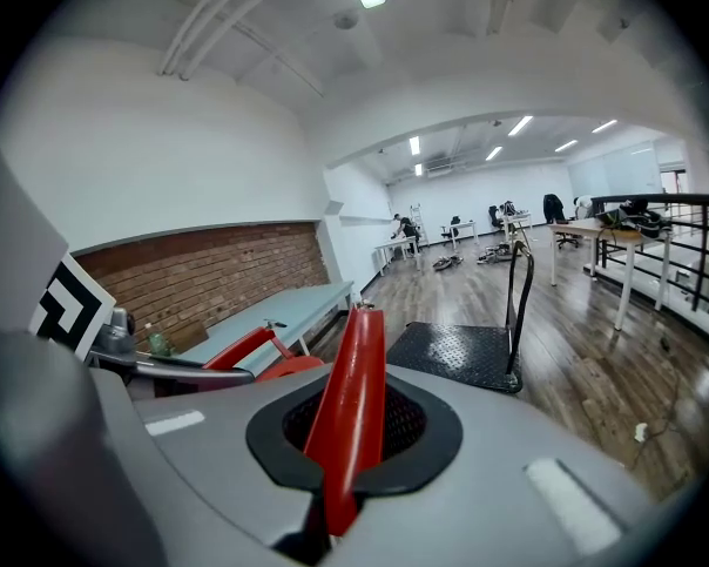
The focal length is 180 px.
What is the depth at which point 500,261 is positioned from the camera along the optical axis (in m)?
2.857

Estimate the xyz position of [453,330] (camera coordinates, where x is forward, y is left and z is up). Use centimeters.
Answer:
(127.1, -78.5, -37.9)

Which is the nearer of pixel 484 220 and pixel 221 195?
pixel 221 195

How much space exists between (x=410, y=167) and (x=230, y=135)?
638.9 cm

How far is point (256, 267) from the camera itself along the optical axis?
1.434 meters

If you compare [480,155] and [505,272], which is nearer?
[505,272]

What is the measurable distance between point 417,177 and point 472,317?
6335mm

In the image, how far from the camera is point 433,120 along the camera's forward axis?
4.640 ft

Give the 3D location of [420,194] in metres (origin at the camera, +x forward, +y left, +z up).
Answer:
(6.128, -2.568, 3.460)

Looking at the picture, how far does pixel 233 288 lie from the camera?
4.006 feet

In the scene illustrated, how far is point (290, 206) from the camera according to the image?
5.649ft

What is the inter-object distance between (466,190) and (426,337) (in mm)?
6762

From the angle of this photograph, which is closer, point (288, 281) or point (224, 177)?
point (224, 177)

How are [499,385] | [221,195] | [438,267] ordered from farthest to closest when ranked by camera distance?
[438,267]
[221,195]
[499,385]

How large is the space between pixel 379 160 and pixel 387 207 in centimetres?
185.5

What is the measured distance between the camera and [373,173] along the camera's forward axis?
209.88 inches

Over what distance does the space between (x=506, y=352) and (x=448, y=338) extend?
0.418m

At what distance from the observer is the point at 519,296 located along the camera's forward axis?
158.0cm

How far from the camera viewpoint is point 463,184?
5431mm

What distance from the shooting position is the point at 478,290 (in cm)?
210.2

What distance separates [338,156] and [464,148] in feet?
18.381

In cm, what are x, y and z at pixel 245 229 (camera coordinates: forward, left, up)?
(136.8, 94.9, 46.3)

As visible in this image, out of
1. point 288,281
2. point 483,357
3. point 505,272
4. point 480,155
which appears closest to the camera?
point 483,357
